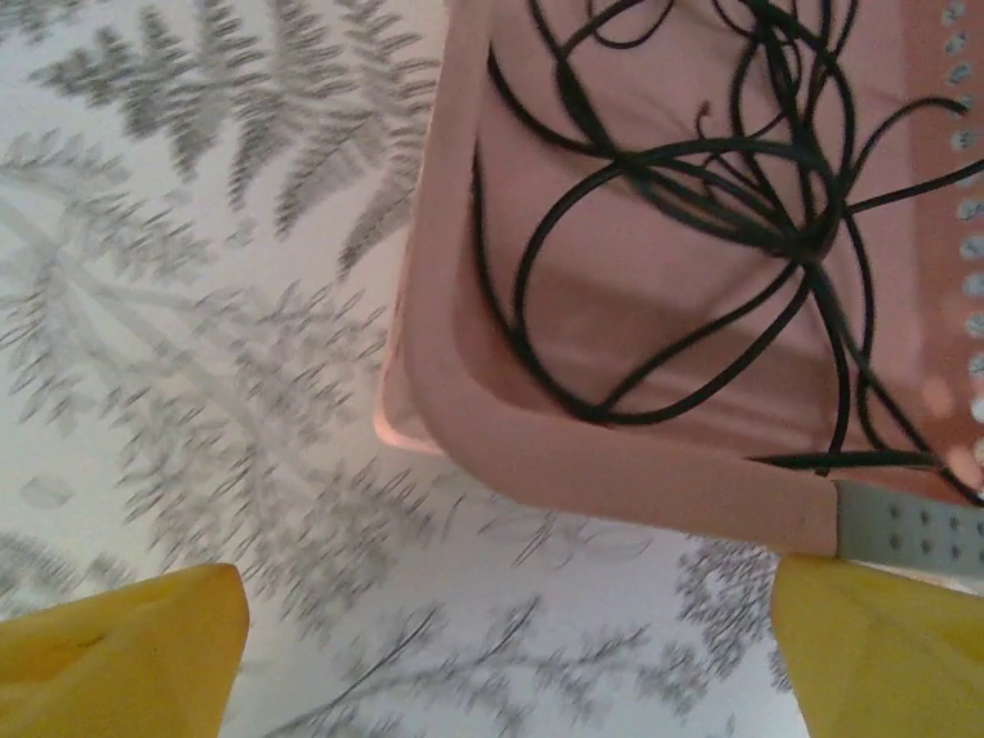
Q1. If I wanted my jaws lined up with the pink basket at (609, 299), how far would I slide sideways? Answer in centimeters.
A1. 3.1 centimeters to the right

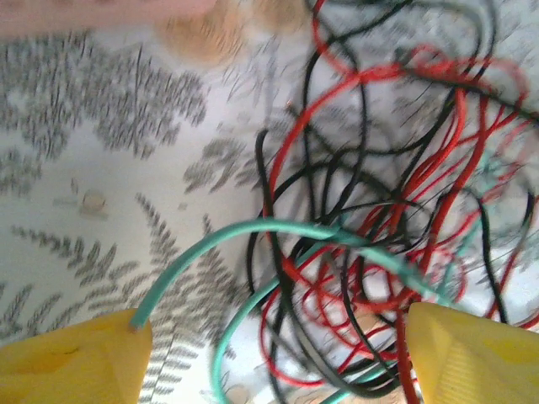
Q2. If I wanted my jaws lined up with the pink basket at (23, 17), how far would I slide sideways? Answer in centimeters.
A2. 8.6 centimeters to the left

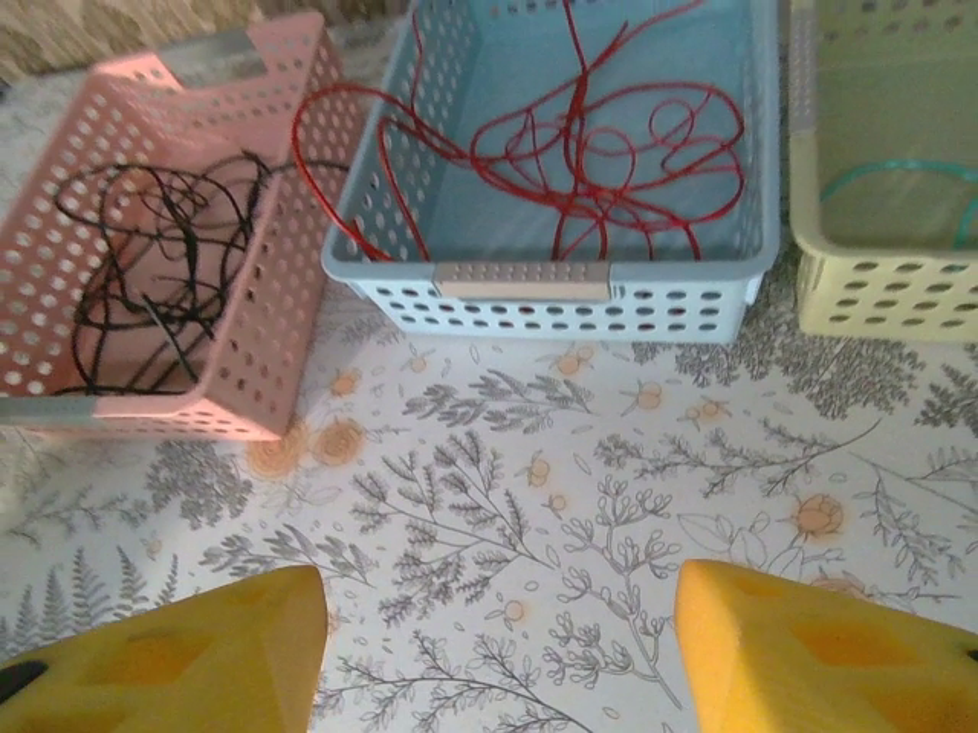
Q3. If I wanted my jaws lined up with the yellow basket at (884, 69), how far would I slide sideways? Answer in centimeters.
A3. 23.4 centimeters to the right

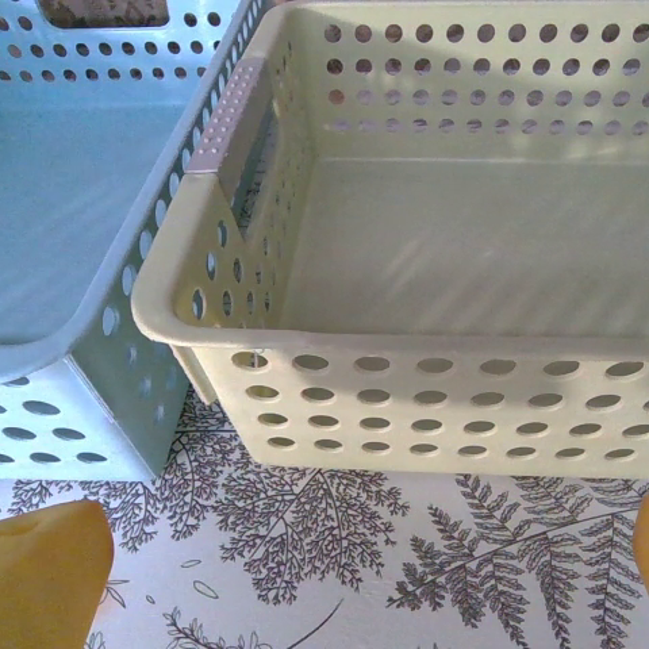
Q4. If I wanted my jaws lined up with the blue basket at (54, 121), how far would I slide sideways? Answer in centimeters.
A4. 20.1 centimeters to the left

